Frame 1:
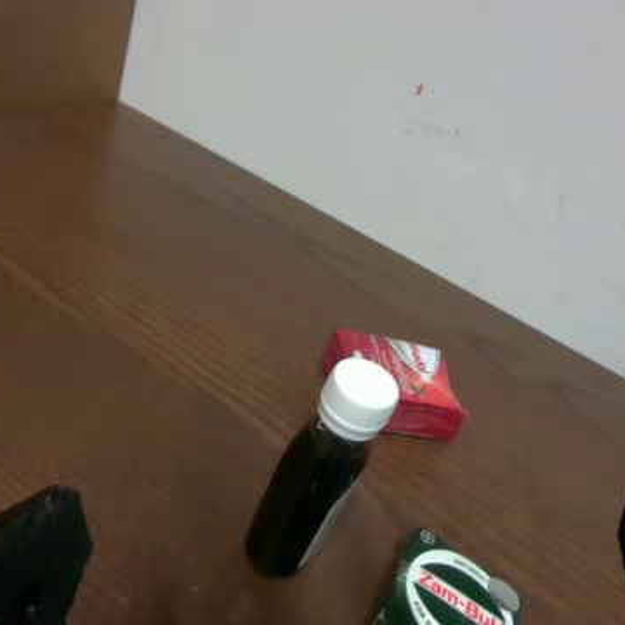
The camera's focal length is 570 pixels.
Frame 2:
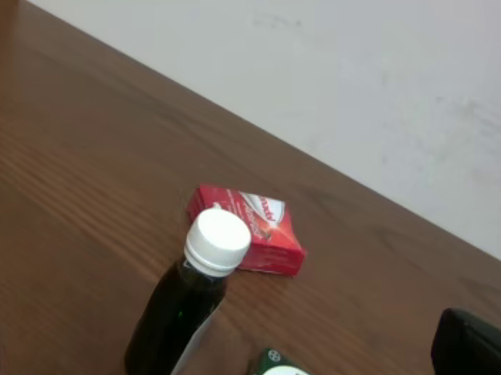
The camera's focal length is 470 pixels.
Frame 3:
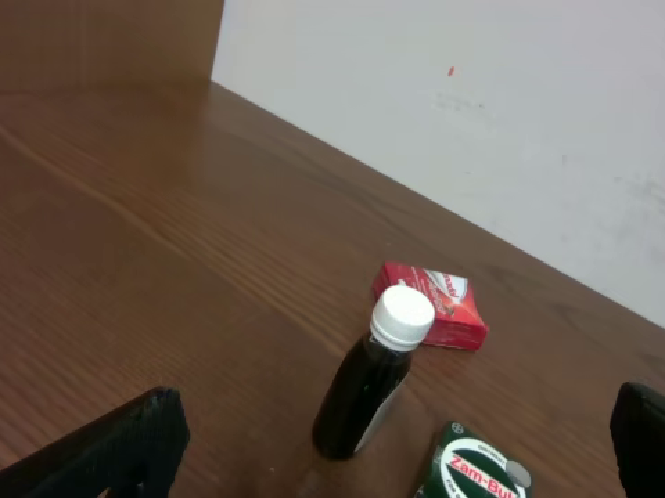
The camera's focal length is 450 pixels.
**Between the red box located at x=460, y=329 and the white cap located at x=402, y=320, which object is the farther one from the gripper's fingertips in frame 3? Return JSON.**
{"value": "red box"}

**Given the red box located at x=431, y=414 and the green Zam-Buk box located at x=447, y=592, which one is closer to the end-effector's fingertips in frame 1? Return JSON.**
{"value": "green Zam-Buk box"}

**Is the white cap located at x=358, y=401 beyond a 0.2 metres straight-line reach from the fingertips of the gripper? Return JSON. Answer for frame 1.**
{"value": false}

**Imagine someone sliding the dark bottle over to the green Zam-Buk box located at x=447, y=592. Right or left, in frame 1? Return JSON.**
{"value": "right"}

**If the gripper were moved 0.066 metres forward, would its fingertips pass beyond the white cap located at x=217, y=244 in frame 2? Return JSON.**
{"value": false}

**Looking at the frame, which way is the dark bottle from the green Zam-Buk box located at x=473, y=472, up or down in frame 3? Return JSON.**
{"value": "up"}

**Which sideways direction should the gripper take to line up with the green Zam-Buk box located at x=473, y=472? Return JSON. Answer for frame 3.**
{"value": "right"}

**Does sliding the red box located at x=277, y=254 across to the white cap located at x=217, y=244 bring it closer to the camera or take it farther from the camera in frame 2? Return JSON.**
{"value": "closer"}

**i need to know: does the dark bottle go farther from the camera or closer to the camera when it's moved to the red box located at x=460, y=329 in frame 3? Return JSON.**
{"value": "farther"}

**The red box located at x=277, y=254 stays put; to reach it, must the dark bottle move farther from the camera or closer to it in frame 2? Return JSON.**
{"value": "farther"}

